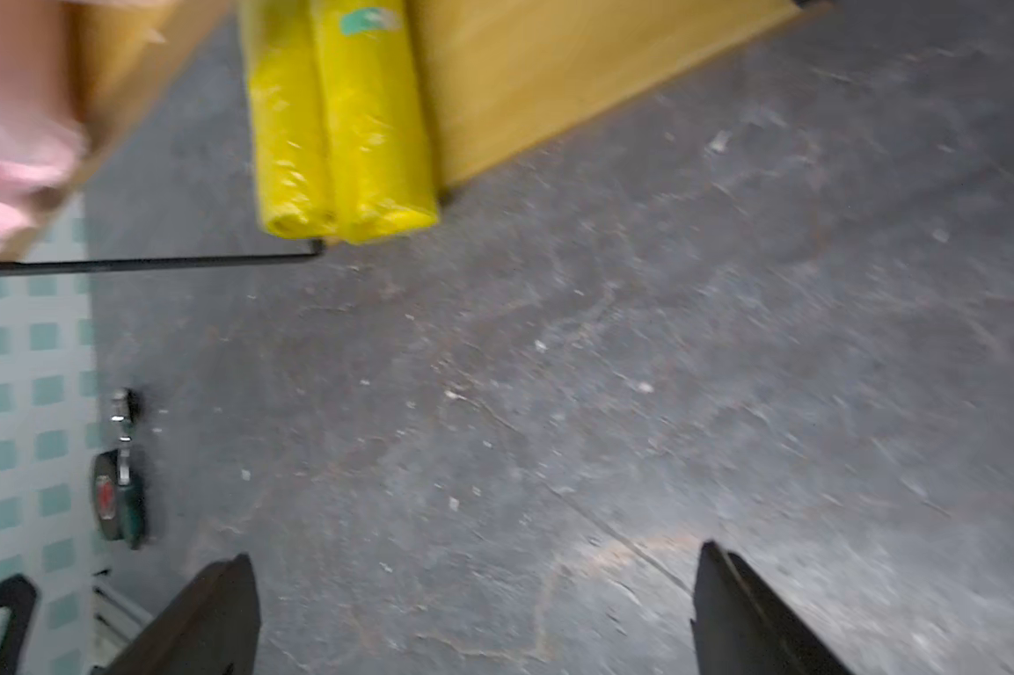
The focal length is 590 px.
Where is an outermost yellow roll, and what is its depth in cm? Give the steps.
Location: (376, 125)
Opposite edges: (324, 91), (416, 79)
Span in the image = √((416 − 324)² + (91 − 79)²) = 93 px
Physical span ≈ 4.6 cm
Distance = focal length × physical span ÷ span in the image = 590 × 4.6 ÷ 93 = 29.2 cm
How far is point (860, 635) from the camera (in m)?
0.197
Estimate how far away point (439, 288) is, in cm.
32.3
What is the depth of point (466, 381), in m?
0.311
